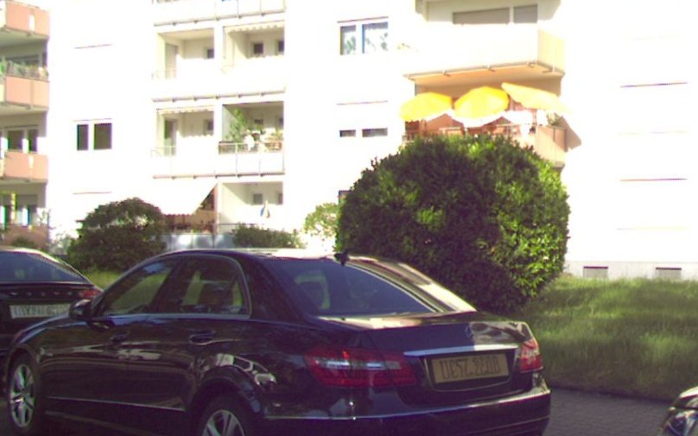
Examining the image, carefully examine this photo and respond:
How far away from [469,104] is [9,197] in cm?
2165

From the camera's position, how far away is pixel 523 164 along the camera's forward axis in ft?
41.5

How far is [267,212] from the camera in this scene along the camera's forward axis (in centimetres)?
3102

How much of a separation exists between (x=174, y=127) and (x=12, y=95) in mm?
6028

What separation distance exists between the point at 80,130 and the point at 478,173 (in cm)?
2851

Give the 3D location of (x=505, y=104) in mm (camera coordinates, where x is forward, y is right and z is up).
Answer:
(24878, 4617, 3268)

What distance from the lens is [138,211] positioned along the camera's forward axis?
27.7 meters

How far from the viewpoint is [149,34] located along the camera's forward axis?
112ft

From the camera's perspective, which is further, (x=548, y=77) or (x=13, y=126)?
(x=13, y=126)

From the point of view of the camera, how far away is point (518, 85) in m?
26.7

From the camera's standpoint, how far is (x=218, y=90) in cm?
3207

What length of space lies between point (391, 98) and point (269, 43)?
6678 mm

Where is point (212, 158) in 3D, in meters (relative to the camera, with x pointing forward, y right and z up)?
(32.25, -4.67, 2.07)

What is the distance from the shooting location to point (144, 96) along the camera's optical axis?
34.1 m

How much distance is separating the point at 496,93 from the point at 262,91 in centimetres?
944

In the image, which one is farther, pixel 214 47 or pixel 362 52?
pixel 214 47

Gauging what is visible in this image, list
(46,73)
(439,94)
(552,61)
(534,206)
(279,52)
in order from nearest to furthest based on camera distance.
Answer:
(534,206) → (552,61) → (439,94) → (279,52) → (46,73)

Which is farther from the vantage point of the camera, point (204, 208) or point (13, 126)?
point (13, 126)

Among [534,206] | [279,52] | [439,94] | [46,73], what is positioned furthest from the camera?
[46,73]

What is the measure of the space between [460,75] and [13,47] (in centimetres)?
2059

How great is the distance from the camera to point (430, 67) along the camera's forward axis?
2654 centimetres

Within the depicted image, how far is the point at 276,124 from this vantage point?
33.0 m

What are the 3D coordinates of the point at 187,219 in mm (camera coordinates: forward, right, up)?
(34910, -5969, -56)
